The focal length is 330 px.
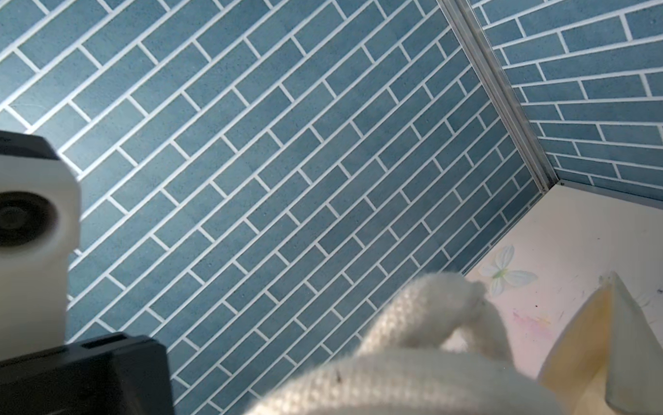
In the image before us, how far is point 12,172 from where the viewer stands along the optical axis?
95mm

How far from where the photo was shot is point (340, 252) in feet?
2.174

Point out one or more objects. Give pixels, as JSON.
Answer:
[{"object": "rope handles", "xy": [391, 383]}]

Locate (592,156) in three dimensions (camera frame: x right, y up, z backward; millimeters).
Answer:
(488, 88, -568)

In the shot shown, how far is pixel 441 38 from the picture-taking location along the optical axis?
60.4 cm

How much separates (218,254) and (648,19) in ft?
2.270

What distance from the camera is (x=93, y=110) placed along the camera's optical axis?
523 mm

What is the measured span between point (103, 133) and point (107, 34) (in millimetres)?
135

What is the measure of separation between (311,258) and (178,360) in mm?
295

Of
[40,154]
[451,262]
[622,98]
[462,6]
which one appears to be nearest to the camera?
[40,154]

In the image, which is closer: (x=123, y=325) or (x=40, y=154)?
(x=40, y=154)

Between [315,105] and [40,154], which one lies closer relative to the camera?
[40,154]

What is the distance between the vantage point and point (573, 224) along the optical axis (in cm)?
57.7

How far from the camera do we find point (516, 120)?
0.654 metres

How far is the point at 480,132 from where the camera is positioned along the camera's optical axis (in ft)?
2.191

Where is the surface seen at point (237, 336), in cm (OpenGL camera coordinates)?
(-17.5, -23.0, -65.8)

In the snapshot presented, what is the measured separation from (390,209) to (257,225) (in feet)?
0.855

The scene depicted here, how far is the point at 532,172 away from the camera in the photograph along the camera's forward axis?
2.335 ft
